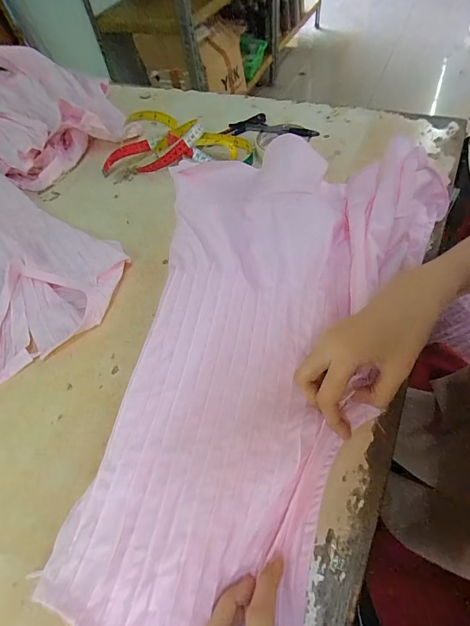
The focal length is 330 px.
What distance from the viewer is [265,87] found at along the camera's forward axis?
2320mm

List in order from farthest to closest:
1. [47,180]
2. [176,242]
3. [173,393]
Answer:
[47,180]
[176,242]
[173,393]

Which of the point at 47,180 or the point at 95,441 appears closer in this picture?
the point at 95,441

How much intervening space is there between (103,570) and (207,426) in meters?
0.117

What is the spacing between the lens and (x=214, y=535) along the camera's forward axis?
23.6 cm

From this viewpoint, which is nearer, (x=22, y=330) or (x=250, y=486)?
(x=250, y=486)

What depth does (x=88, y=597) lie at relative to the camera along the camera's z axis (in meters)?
0.211

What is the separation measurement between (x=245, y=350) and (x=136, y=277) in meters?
0.180

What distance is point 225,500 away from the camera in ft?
0.808

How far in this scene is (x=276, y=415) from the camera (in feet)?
0.931

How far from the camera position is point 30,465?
0.302m

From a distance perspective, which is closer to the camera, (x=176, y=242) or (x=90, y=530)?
(x=90, y=530)

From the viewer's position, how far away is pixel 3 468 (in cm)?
30.3

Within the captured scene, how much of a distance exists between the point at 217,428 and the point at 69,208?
1.366 feet

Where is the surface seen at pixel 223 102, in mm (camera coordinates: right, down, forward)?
(-23, -418, 651)

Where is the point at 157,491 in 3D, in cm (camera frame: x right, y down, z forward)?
(-6.0, 13.7, 25.1)

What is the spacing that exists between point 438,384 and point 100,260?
0.454 m

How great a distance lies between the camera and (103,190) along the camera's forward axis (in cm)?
51.9

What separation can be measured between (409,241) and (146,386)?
12.58 inches

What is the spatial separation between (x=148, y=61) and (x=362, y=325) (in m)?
1.663

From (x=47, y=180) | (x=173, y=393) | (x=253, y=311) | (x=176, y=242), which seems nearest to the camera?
(x=173, y=393)

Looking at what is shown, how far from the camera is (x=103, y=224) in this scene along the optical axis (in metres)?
0.473

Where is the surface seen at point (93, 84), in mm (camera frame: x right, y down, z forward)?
(-295, -478, 685)
